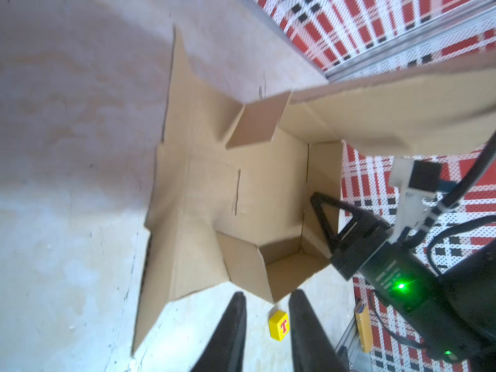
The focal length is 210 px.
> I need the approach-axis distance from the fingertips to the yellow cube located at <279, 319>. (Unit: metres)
Close to 0.15 metres.
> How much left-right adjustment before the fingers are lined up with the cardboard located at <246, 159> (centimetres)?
Should be 2 centimetres left.
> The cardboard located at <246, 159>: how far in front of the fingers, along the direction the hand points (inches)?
The cardboard located at <246, 159>: 5 inches.
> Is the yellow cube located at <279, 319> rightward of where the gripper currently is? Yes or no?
Yes.
